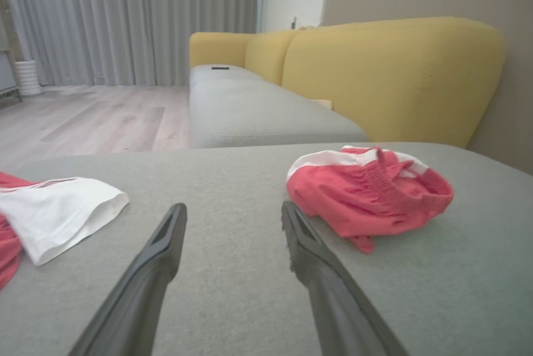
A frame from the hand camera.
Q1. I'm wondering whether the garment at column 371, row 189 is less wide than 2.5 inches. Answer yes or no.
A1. No

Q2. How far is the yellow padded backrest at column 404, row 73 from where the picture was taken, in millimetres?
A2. It's roughly 703 millimetres from the lens.

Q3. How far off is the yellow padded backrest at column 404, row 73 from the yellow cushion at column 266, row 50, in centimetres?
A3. Somewhere around 150.3 centimetres.

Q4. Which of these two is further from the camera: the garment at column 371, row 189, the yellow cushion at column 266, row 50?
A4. I'd go with the yellow cushion.

